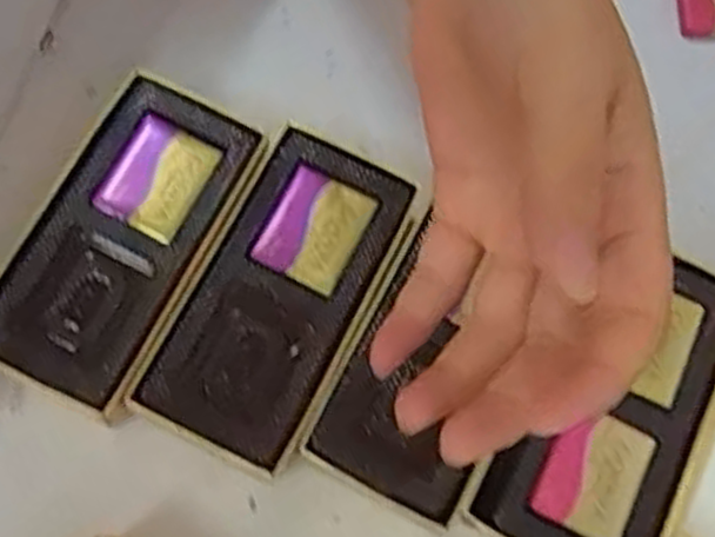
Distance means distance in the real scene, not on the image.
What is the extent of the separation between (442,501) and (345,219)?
0.100 meters

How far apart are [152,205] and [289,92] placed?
8.4 cm

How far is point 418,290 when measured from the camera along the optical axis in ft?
0.842

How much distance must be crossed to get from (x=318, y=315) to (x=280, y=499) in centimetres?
6.7

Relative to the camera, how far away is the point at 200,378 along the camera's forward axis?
0.986 ft

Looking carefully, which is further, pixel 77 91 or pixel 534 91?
pixel 77 91

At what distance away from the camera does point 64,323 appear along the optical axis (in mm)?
299

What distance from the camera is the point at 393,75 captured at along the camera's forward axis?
0.370 m

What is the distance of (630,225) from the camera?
0.713 ft

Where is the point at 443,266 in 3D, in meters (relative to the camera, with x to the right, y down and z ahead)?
(0.024, -0.001, 0.257)

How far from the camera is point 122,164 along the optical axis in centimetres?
31.8

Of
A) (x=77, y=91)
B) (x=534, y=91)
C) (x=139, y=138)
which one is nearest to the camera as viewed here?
(x=534, y=91)

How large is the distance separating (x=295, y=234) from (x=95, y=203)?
7.0cm

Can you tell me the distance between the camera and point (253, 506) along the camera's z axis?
316 millimetres

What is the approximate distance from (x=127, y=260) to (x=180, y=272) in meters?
0.019

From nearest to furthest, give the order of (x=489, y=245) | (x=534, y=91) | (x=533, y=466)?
(x=534, y=91)
(x=489, y=245)
(x=533, y=466)

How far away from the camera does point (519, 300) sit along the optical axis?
0.244 meters

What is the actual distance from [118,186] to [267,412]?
95mm

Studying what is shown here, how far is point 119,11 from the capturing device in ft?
1.206

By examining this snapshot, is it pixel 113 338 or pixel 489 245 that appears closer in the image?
pixel 489 245

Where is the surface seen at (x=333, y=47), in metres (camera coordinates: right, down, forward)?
(-0.010, -0.090, 0.371)

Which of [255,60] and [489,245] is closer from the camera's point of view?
[489,245]

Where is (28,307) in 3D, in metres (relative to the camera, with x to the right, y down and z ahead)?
(-0.110, 0.013, 0.299)
